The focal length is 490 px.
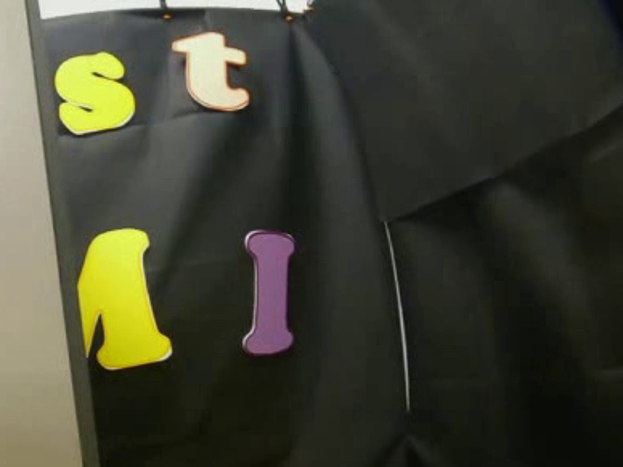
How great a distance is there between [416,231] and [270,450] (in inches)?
24.89

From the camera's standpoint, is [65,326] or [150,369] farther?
[150,369]

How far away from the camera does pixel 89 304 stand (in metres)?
0.811

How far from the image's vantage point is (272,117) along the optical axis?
3.652 feet

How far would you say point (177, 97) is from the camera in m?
1.023

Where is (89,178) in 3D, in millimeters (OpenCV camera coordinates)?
(-425, -129, 879)

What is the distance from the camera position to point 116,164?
914mm

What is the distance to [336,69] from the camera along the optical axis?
124.1cm

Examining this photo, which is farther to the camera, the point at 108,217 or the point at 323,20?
the point at 323,20

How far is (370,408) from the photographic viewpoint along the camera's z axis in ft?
3.479

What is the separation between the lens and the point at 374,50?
1.125 metres

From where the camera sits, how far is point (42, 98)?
39.3 centimetres

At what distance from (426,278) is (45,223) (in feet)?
2.922

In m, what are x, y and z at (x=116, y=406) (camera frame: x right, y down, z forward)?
(-0.351, 0.365, 0.791)

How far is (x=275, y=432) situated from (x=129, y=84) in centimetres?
90.1

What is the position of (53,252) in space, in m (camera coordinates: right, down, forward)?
(-0.208, 0.015, 0.354)

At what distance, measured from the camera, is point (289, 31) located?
124.1cm

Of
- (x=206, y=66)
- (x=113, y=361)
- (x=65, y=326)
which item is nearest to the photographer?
(x=65, y=326)

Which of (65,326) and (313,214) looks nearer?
(65,326)

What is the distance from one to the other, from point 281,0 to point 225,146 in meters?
0.667

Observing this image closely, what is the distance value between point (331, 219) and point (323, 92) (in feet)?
1.257

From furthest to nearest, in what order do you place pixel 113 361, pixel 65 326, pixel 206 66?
pixel 206 66, pixel 113 361, pixel 65 326

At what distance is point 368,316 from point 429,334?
161 millimetres
